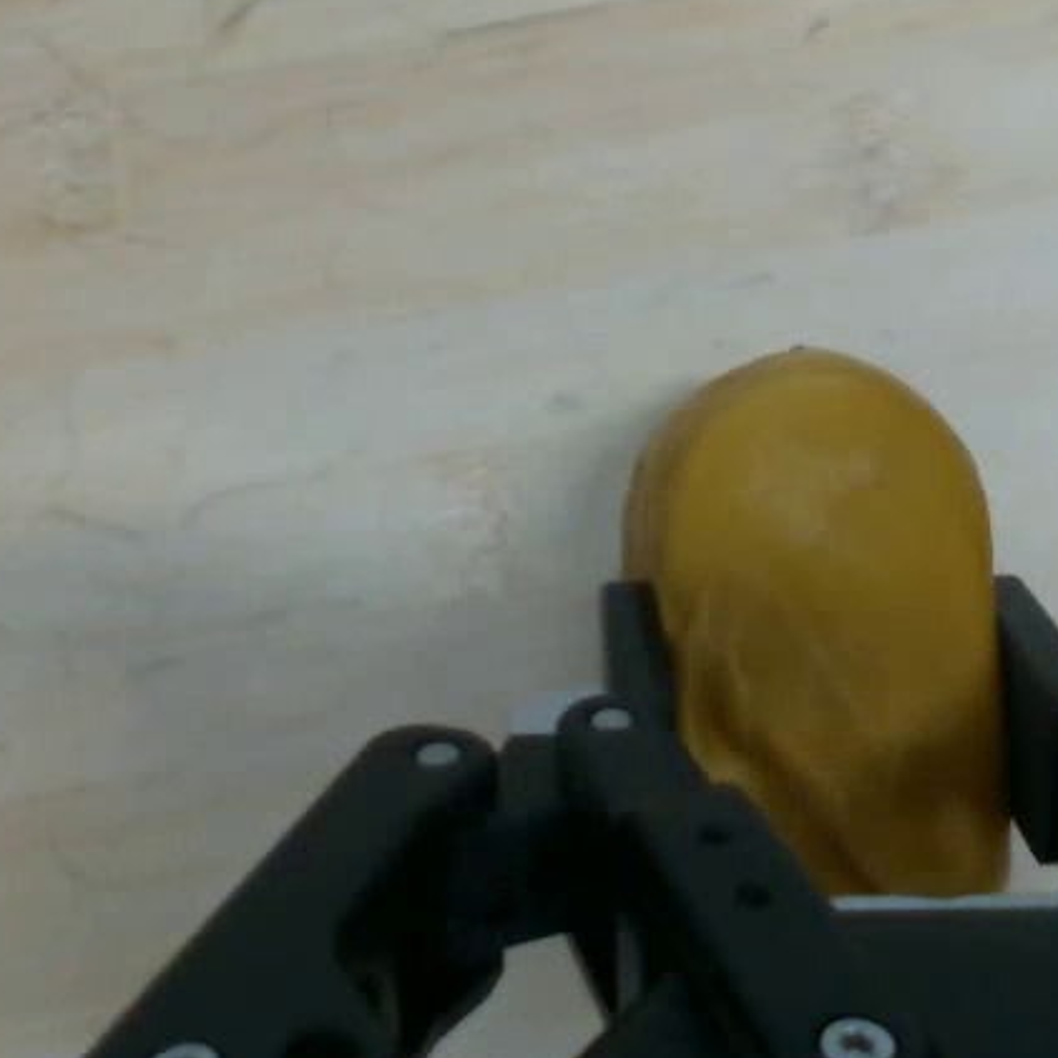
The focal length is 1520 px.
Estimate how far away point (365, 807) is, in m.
0.132
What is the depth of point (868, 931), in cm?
11.6
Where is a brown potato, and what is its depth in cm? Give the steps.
Pixel: (833, 589)
Edges: (666, 636), (995, 614)
Apparent size = √((995 - 666)² + (636 - 614)²) = 330 px
Physical size ≈ 3.8 cm
Distance = focal length · physical size / apparent size = 1520 · 3.8 / 330 = 17.5 cm
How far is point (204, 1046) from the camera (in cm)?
10.1
